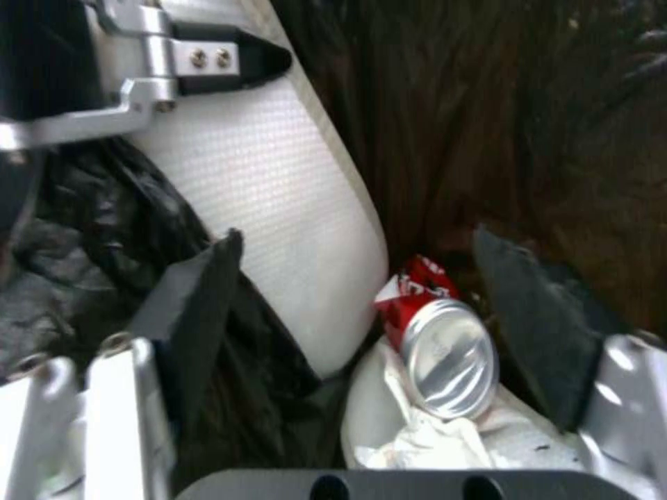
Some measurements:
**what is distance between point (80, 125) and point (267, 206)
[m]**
about 0.100 meters

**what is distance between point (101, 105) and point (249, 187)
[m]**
about 0.080 meters

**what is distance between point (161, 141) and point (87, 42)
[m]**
about 0.047 meters

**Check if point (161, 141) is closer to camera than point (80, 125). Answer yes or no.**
no

